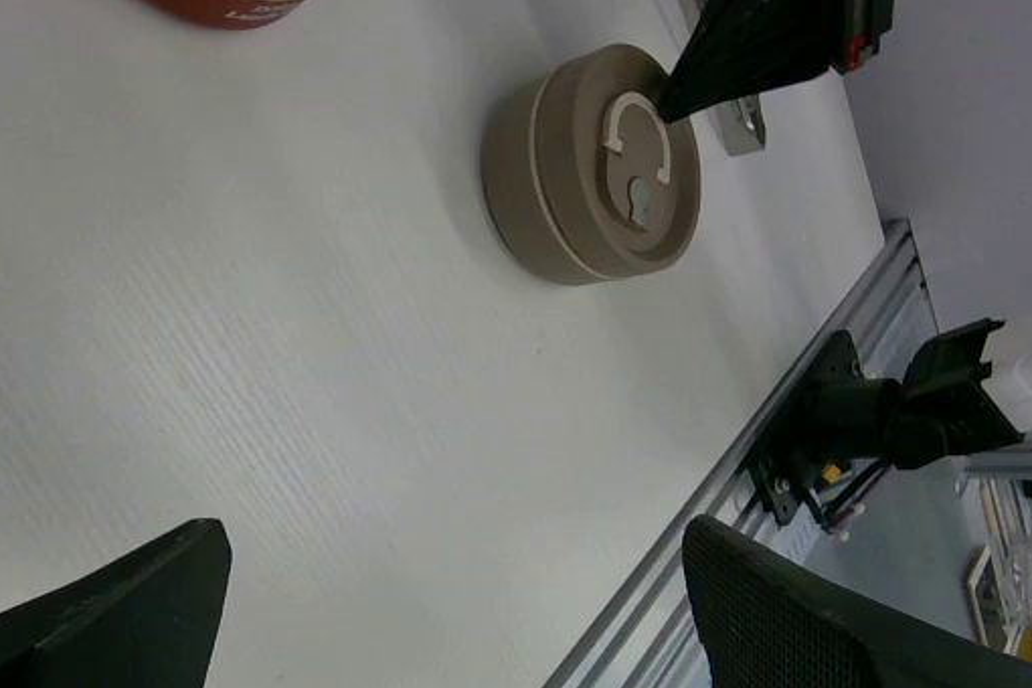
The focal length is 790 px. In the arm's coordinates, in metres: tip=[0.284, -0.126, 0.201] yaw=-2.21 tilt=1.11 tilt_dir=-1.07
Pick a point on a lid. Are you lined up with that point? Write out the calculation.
Lid: at (620, 170)
Going straight down, the gripper lands at: (134, 523)
Offset right in the picture ≈ 0.213 m
Offset up in the picture ≈ 0.172 m
Picture right, in the arm's axes = (cos(yaw), sin(yaw)) = (cos(-2.21), sin(-2.21)) = (-0.597, -0.803)
Picture up, in the arm's axes = (-sin(yaw), cos(yaw)) = (0.803, -0.597)
Move = offset right × picture right + offset up × picture up = 0.213 × (-0.597, -0.803) + 0.172 × (0.803, -0.597) = (0.011, -0.274) m
New position = tip + move = (0.284, -0.126) + (0.011, -0.274) = (0.295, -0.400) m
Distance to move = √(0.011² + (-0.274)²) = 0.274 m
Lined up (within 0.02 m)? 0.274 ≥ 0.02, so no
